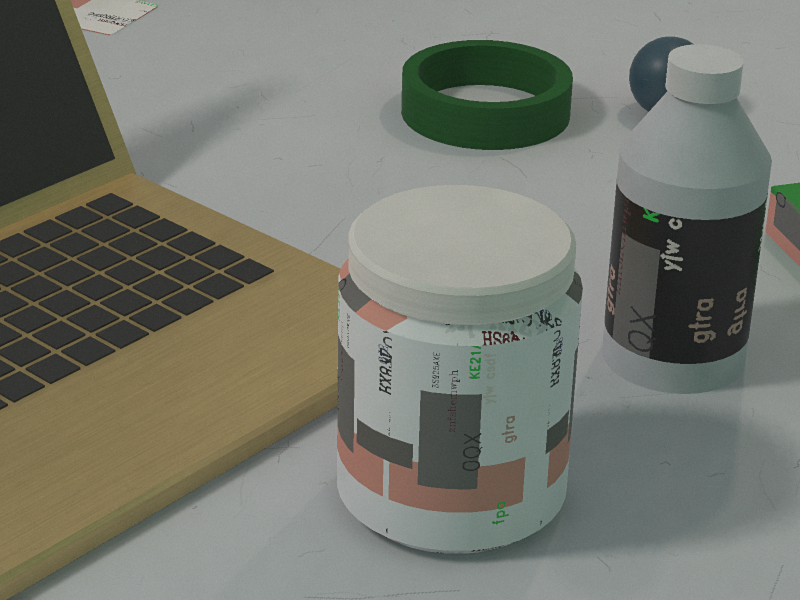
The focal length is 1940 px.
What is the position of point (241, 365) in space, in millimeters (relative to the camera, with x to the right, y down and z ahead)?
(-66, 27, 810)

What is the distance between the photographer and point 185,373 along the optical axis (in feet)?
2.635

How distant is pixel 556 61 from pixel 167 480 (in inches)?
16.59

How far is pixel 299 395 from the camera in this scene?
0.791m

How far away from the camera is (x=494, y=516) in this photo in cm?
70.9

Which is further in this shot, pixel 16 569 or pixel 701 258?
pixel 701 258

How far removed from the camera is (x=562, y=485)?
732 mm

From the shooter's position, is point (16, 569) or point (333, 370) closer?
point (16, 569)

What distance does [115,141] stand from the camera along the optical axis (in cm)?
95.8

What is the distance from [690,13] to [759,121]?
0.158m

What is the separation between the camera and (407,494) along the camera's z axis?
705 mm

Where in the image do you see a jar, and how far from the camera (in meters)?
(456, 367), 0.673 meters

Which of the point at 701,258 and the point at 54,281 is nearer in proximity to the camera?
the point at 701,258

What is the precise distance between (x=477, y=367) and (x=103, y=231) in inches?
11.47

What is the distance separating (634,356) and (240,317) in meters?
0.171

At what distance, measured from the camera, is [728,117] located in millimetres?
776

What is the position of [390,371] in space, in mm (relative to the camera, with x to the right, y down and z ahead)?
(-3, 25, 683)

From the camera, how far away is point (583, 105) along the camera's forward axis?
107.3 cm
